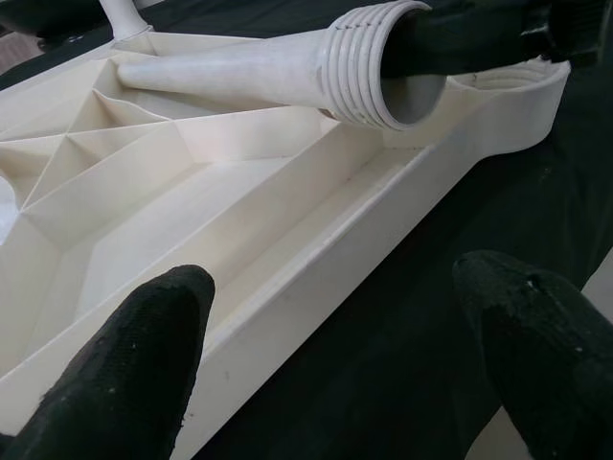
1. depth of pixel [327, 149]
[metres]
Pixel [327, 149] sits about 0.199 m away.
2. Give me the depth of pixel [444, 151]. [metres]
0.176 m.
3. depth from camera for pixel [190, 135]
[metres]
Estimated at 0.257 m.
